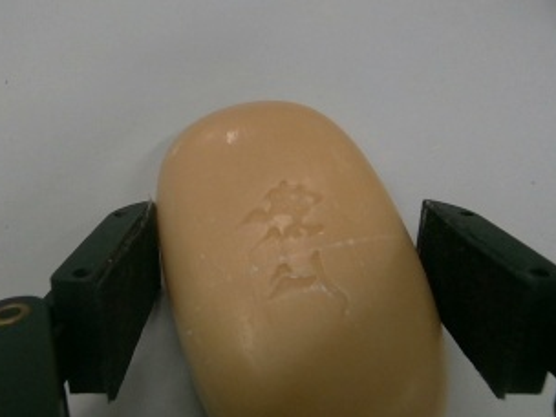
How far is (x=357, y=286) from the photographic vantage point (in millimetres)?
76

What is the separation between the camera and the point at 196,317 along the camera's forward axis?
73mm

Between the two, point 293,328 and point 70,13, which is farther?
point 70,13

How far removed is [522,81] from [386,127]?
5.4cm

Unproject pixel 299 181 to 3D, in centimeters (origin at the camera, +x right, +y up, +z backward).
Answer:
(0.4, 0.6, -8.3)

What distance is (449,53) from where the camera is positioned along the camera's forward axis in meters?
0.14

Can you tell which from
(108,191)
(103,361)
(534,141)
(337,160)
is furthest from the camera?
(534,141)

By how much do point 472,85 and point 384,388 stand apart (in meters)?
0.11

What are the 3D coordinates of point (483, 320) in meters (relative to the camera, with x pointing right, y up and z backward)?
(0.038, -0.021, -0.077)

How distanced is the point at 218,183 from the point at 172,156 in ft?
0.05

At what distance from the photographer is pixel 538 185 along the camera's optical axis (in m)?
0.13

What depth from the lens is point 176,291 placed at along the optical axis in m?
0.08

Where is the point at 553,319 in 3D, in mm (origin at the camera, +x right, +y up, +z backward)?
(44, -18, -68)

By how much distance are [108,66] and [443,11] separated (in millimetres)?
124

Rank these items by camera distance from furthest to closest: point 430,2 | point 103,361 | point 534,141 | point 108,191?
1. point 430,2
2. point 534,141
3. point 108,191
4. point 103,361

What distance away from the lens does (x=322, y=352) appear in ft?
0.23

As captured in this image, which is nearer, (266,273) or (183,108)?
(266,273)

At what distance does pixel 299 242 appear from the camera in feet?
0.26

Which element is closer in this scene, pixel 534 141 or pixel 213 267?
pixel 213 267

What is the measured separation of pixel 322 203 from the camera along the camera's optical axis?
0.08 m

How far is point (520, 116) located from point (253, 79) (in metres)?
0.09

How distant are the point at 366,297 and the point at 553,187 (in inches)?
3.48

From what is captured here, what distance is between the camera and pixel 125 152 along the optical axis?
0.12m
